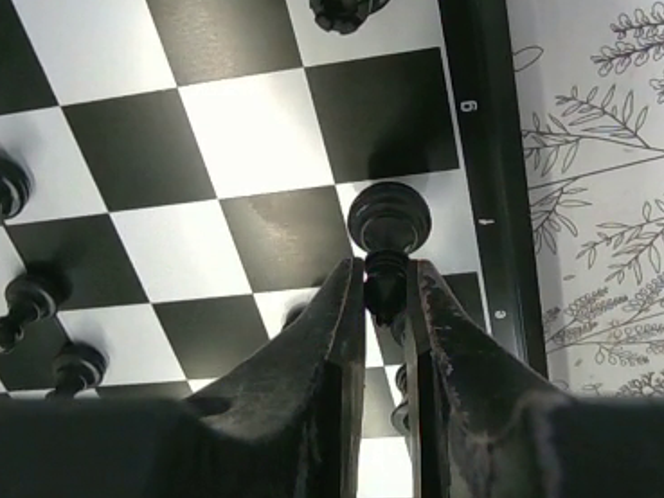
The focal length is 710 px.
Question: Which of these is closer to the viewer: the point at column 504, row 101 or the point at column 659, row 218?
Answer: The point at column 504, row 101

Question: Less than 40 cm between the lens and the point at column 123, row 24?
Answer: Yes

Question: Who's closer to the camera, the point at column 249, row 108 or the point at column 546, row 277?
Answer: The point at column 249, row 108

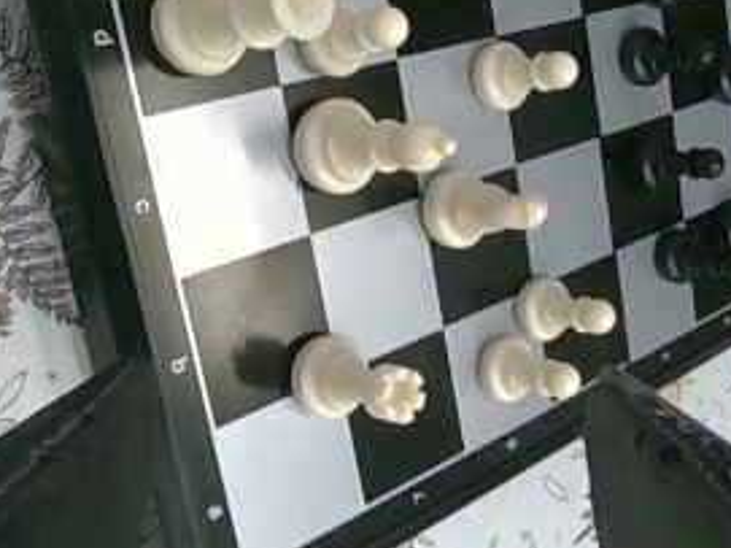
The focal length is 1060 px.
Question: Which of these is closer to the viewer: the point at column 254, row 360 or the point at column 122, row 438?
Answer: The point at column 122, row 438

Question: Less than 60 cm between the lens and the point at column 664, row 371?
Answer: Yes

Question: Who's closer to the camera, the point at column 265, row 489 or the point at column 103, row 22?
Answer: The point at column 103, row 22

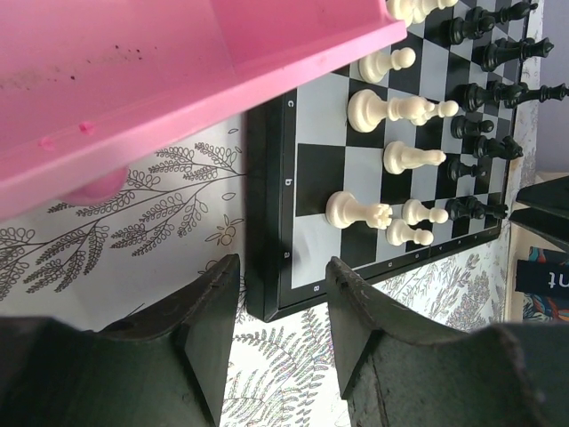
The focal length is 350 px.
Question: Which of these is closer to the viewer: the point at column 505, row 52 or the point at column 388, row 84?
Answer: The point at column 388, row 84

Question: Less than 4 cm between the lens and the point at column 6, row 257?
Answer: No

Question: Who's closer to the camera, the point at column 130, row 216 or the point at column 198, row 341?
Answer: The point at column 198, row 341

